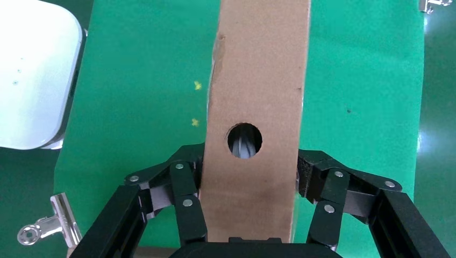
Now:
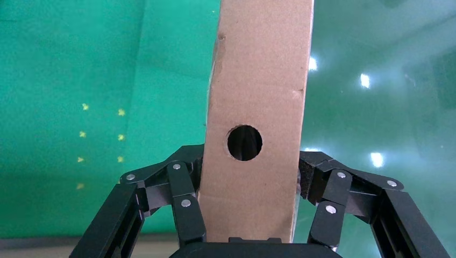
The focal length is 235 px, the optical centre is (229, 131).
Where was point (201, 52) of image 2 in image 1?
[341, 11]
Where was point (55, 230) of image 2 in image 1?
[162, 246]
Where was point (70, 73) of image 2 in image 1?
[176, 48]
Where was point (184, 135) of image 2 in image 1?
[316, 133]
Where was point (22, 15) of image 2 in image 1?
out of view
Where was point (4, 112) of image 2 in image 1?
[108, 99]
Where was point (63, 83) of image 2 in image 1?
[168, 61]
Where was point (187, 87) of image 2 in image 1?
[321, 63]
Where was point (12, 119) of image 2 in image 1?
[117, 108]
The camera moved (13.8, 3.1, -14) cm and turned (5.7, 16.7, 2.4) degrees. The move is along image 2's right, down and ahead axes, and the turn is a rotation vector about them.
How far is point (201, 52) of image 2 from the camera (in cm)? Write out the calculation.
In image 1: (341, 11)
Lens distortion: small
Without the rotation = (341, 11) rotated by (-5.7, -16.7, -2.4) degrees = (259, 45)
Disparity in x = 259 - 201 = 58 px
Pixels from centre = 259 - 229 = 30 px
Depth = (focal length · move right - pixels from centre · move ahead) / disparity = (235 · 13.8 - 30 · (-14)) / 58 = (3243 - (-420)) / 58 = 3663 / 58 = 63.2 cm
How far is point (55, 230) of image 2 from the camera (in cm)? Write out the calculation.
In image 1: (162, 246)
Lens distortion: small
Without the rotation = (162, 246) rotated by (-5.7, -16.7, -2.4) degrees = (78, 301)
Disparity in y = 301 - 230 = 71 px
Pixels from centre = 301 - 131 = 170 px
Depth = (focal length · move down - pixels from centre · move ahead) / disparity = (235 · 3.1 - 170 · (-14)) / 71 = (728.5 - (-2380)) / 71 = 3108.5 / 71 = 43.8 cm
